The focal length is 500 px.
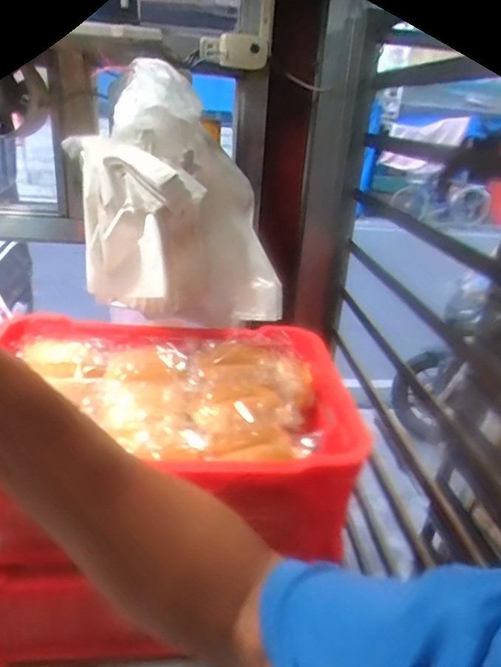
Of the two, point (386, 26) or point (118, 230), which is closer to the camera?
point (118, 230)

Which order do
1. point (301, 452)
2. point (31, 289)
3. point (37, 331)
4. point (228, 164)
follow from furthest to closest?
point (31, 289)
point (228, 164)
point (37, 331)
point (301, 452)

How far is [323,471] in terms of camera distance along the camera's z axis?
0.57 meters

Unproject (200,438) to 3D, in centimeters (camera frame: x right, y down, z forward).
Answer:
(-6.1, 12.8, 60.6)

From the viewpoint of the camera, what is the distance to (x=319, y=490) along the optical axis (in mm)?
600

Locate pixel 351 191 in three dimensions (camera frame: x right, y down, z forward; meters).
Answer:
(0.199, -0.281, 0.982)

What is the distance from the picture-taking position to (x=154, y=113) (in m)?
0.71

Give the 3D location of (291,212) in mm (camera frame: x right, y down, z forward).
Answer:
(91, -267, 1097)

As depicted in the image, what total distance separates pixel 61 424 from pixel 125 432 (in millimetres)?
347

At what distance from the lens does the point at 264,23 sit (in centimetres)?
90.9

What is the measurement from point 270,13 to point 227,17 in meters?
0.08

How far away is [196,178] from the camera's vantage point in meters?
0.79

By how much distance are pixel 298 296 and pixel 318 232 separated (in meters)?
0.15

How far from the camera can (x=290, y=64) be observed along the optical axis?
985mm

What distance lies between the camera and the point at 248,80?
3.118 feet

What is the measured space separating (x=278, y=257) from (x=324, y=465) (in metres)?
0.65

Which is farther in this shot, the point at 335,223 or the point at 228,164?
the point at 335,223

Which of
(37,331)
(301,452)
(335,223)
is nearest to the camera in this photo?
(301,452)

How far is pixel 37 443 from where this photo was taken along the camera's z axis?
283mm

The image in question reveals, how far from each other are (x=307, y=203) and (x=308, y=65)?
26.4 cm

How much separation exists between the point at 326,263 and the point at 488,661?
927 mm

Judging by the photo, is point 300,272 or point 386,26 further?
point 300,272

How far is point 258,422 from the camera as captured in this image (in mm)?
663
